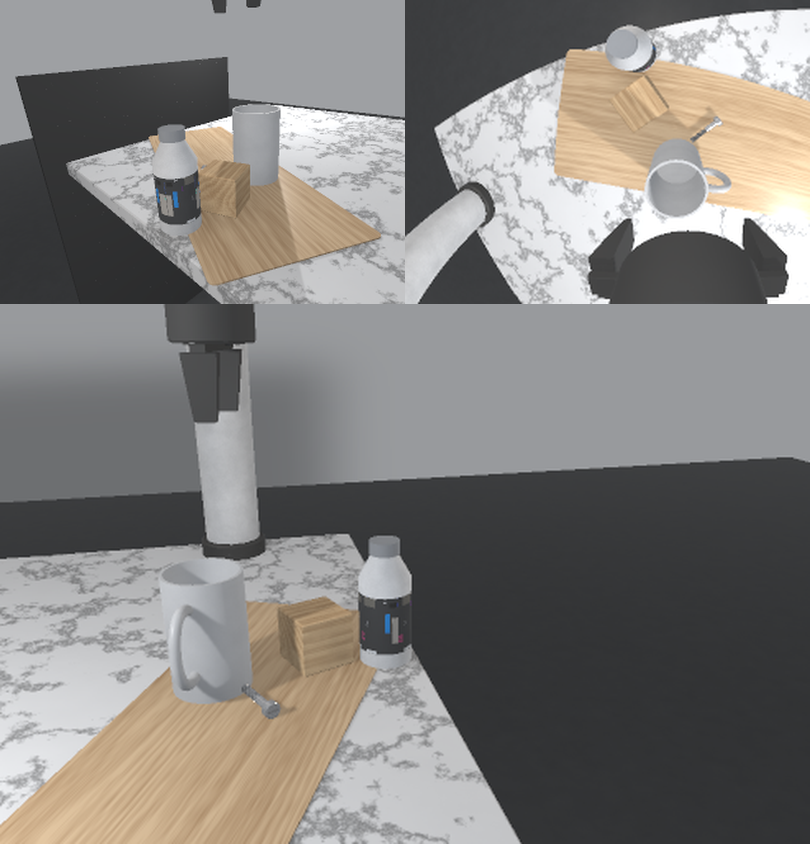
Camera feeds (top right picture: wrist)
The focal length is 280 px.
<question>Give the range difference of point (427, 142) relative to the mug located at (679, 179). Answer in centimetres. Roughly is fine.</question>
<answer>approximately 126 cm</answer>
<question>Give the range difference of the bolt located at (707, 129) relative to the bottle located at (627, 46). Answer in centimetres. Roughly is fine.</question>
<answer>approximately 11 cm</answer>
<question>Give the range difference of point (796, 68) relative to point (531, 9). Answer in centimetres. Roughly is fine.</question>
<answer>approximately -97 cm</answer>
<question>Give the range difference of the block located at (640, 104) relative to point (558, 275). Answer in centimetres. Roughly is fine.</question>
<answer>approximately -18 cm</answer>
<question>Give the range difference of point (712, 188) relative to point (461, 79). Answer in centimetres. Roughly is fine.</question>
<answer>approximately -118 cm</answer>
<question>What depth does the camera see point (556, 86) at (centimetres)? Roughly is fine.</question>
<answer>approximately 43 cm</answer>
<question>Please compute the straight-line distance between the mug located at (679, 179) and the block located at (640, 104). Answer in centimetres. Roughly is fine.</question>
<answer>approximately 14 cm</answer>
